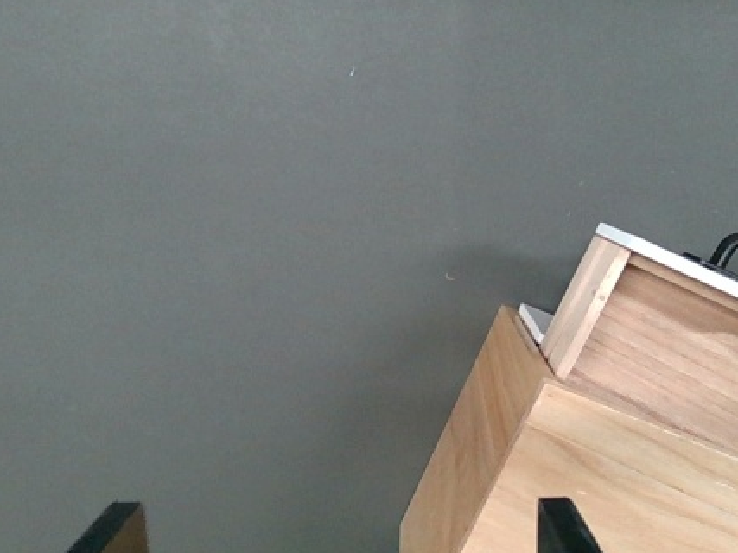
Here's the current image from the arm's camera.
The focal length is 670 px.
From the camera's point of view, is the surface at column 209, row 507 more than 1000 millimetres away? Write 1 for yes and 0 for no.
Answer:
0
From the camera's viewpoint, is the surface at column 448, row 387 closer in than the surface at column 737, row 536? Write 1 for yes and 0 for no.
Answer:
0
Of the surface at column 590, row 455 and the surface at column 108, row 260, which is a longer way from the camera?
Answer:
the surface at column 108, row 260
Please determine how far apart the surface at column 448, row 387 and the surface at column 90, row 187 are.
Answer:
approximately 390 millimetres
